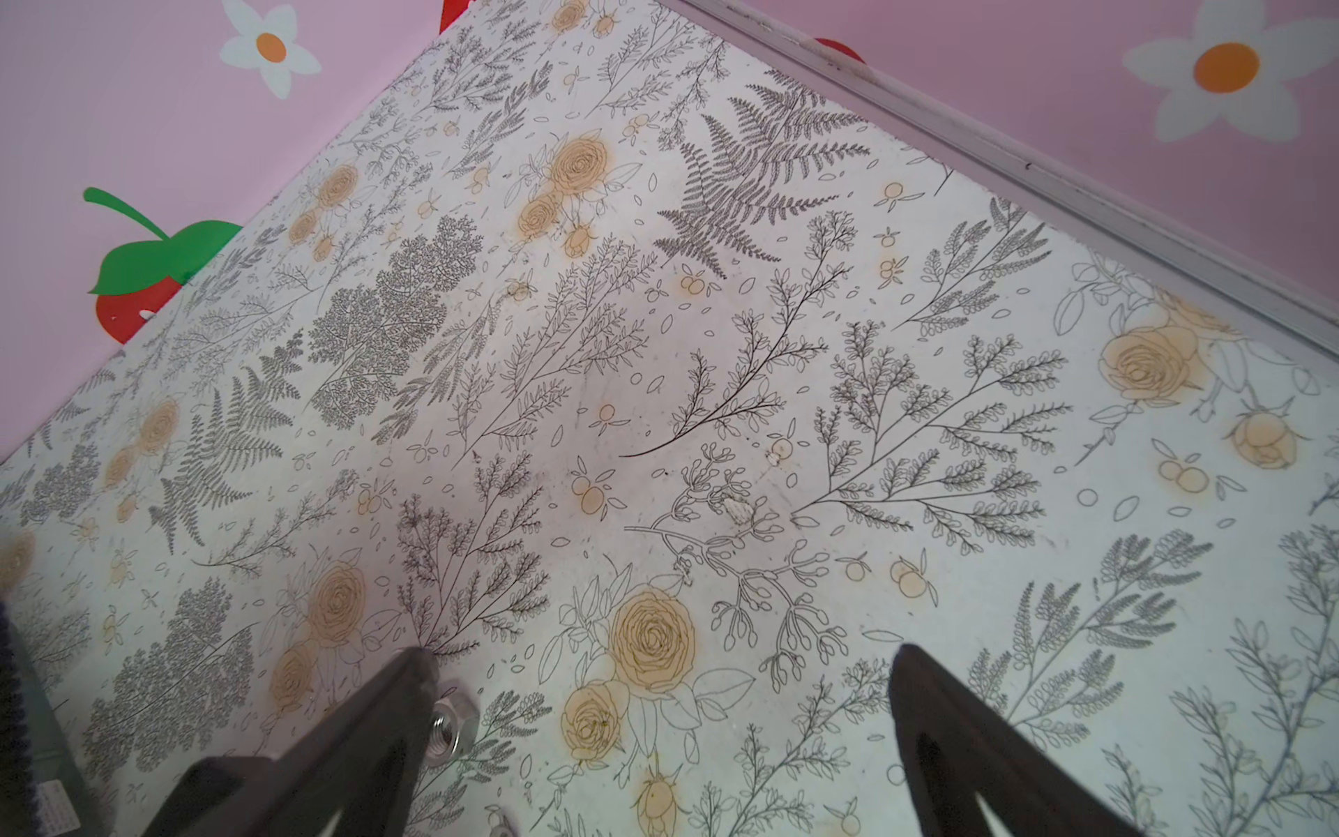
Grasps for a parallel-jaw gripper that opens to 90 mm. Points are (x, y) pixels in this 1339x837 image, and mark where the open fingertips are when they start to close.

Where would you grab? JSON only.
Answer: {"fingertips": [[437, 709], [487, 755]]}

